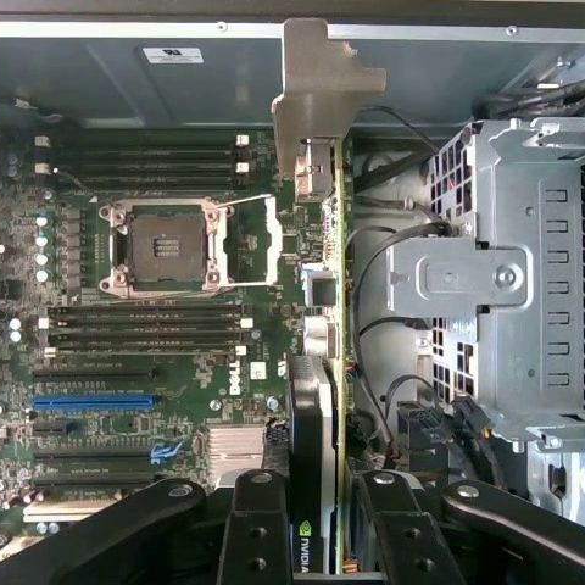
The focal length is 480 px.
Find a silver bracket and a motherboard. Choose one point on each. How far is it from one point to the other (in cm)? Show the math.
Silver bracket: pixel (441, 277), depth ≈ 29.3 cm
Motherboard: pixel (151, 265), depth ≈ 36.4 cm
Offset across the image ≈ 19.8 cm
Depth offset = 36.4 − 29.3 = 7.1 cm
Straight-line distance = √(offset across the image² + depth offset²) = √(19.8² + 7.1²) = 21.0 cm
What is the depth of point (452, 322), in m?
0.335
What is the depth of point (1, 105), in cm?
31.6
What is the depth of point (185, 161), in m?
0.365
